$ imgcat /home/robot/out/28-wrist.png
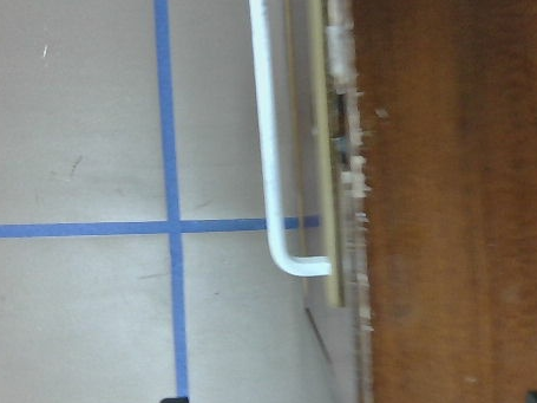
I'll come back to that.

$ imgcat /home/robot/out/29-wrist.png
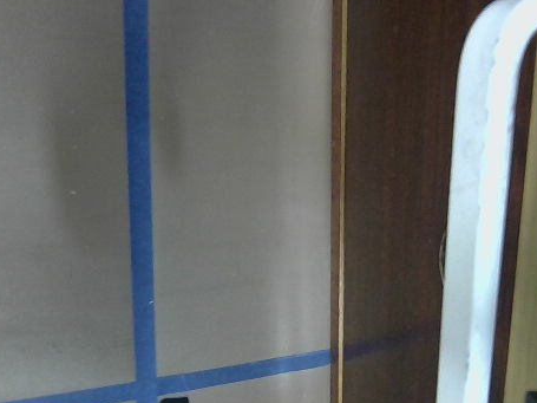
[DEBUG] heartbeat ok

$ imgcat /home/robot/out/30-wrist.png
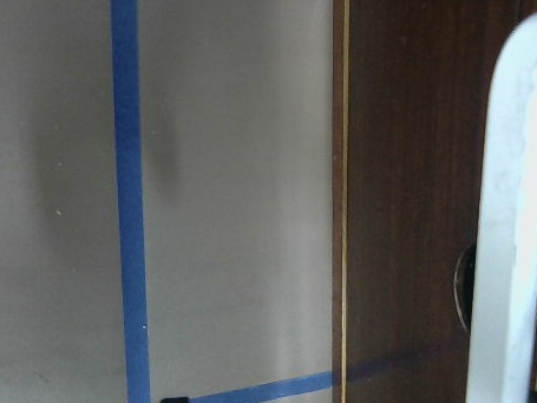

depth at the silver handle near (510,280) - 12 centimeters.
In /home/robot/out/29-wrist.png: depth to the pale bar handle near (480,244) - 13 centimeters.
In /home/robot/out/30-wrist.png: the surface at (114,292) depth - 25 centimeters.
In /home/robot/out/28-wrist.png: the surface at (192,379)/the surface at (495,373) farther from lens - The surface at (192,379).
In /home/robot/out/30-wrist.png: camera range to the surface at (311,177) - 27 centimeters.
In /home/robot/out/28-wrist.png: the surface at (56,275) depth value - 42 centimeters.
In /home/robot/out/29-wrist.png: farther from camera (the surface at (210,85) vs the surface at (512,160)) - The surface at (210,85).
